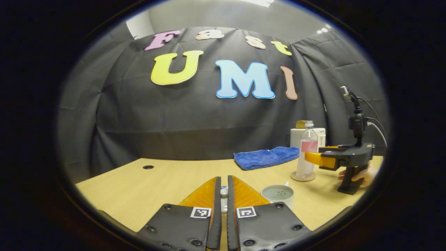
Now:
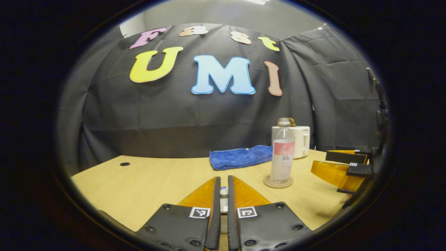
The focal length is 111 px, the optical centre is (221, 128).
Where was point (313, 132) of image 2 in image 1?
[327, 134]
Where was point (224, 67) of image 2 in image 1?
[245, 72]
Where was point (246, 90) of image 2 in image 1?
[267, 94]
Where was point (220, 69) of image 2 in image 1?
[241, 74]
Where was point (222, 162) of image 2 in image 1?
[250, 162]
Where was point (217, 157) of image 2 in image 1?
[244, 158]
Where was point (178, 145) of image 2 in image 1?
[204, 148]
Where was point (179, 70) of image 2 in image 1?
[202, 74]
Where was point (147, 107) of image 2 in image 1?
[171, 110]
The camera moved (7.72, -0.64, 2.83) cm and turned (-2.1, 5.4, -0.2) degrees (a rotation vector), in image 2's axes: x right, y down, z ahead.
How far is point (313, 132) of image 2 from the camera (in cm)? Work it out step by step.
In image 1: (327, 134)
Lens distortion: too large to triangulate
Depth ~ 73.9 cm
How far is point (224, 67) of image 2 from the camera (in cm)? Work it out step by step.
In image 1: (245, 72)
Lens distortion: too large to triangulate
Depth ~ 59.1 cm
